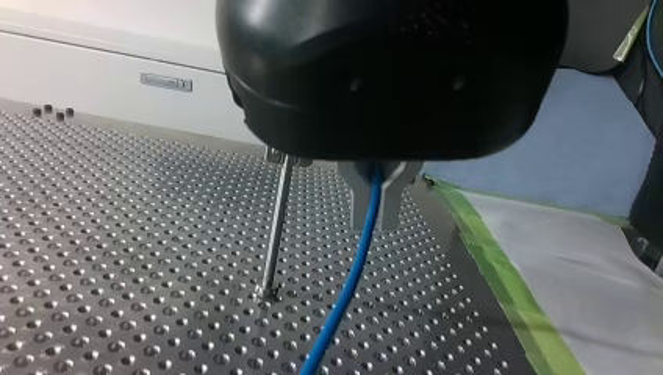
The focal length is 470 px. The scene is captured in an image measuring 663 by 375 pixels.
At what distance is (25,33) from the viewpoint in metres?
1.070

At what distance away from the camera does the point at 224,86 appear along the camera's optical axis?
112.5 cm

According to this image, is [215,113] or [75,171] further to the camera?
[215,113]

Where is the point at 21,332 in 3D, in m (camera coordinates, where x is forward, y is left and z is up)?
(0.269, 0.179, -0.073)

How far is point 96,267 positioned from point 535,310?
358mm

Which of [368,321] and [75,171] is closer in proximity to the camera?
[368,321]

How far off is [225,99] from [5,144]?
648 mm

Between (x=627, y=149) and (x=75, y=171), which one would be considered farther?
(x=627, y=149)

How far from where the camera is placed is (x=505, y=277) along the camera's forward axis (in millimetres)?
465

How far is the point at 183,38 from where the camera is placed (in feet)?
4.225

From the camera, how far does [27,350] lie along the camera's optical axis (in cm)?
25.8

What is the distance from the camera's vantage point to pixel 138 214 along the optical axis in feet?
1.412

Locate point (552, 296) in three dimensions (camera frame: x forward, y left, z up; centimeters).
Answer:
(46.0, -20.8, -9.0)

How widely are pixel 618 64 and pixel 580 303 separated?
2.911 ft

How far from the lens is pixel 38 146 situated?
1.748ft

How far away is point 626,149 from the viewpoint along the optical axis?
95.4cm

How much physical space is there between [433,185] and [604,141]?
0.486 metres

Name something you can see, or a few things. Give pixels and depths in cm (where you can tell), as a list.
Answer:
- thin post (275, 227): 33.6 cm
- blue cable (360, 258)
